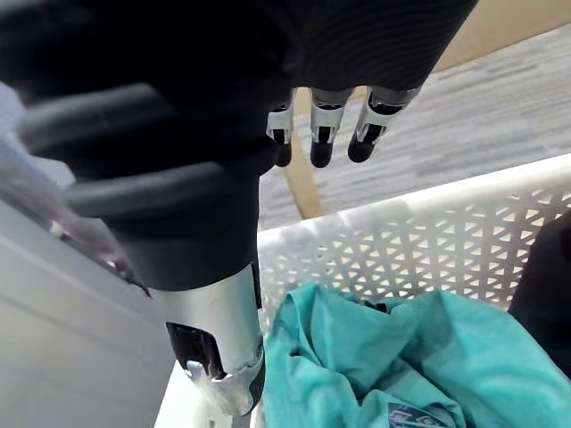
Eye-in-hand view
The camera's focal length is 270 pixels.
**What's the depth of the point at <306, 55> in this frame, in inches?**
approx. 2.4 inches

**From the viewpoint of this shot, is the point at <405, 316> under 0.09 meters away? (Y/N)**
N

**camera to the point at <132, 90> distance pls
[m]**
approx. 0.037 meters

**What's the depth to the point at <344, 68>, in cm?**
approx. 6.7 centimeters

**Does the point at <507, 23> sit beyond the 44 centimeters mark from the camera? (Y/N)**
N

